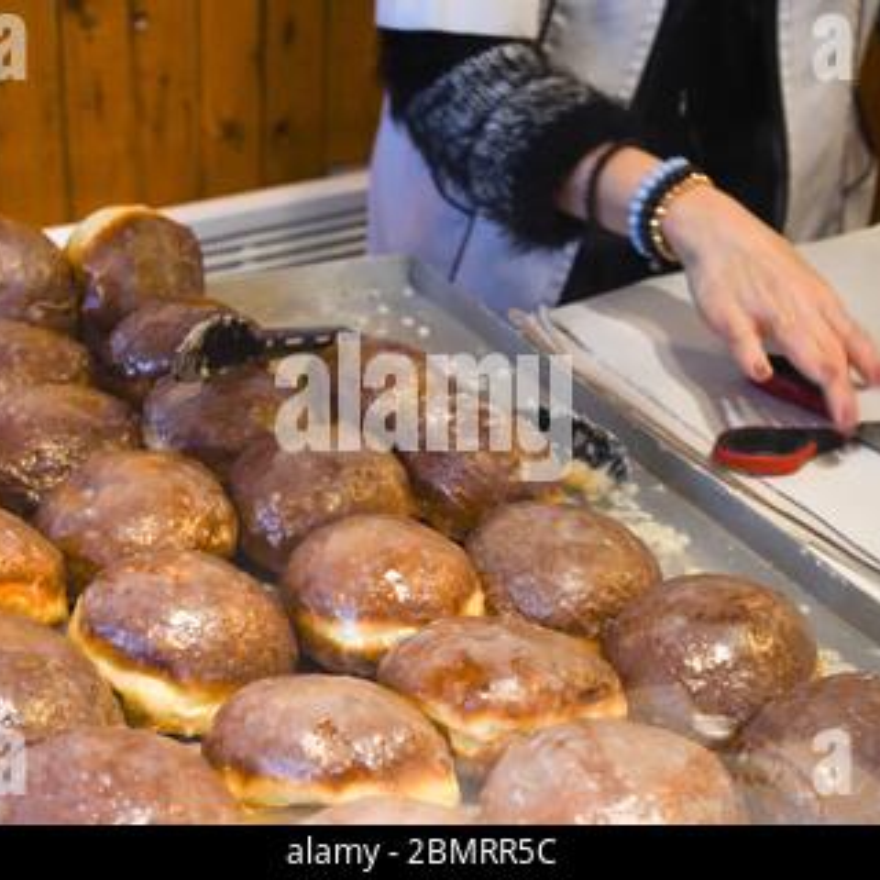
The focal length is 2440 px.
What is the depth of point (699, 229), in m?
1.449
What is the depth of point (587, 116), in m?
1.513
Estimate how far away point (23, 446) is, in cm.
125.1
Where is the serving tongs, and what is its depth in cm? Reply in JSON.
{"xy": [243, 345], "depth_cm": 133.0}
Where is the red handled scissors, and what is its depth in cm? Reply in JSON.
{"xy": [829, 441], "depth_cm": 138.5}
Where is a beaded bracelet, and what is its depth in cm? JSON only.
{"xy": [658, 210], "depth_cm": 146.9}
